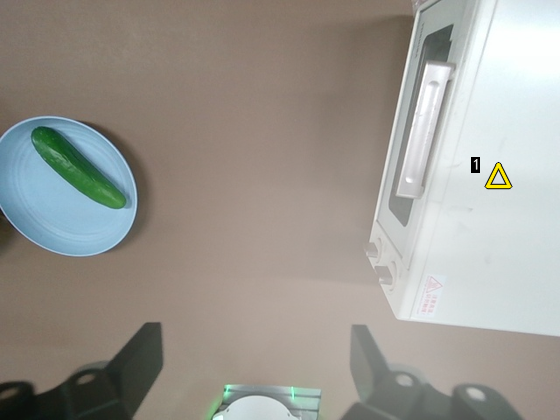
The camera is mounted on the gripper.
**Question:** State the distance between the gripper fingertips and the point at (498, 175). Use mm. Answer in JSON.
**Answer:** {"answer_mm": 292}

